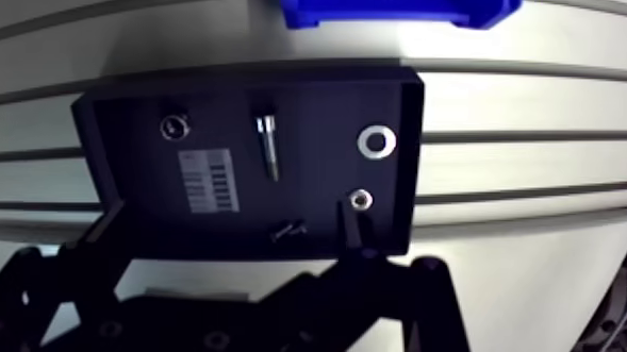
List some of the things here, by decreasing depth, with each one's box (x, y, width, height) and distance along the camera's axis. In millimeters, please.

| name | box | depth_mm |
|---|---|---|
| small dark screw | [270, 220, 38, 24] | 286 |
| black tray | [72, 67, 352, 194] | 266 |
| silver metal washer | [357, 124, 40, 36] | 253 |
| silver metal bolt | [255, 115, 25, 67] | 238 |

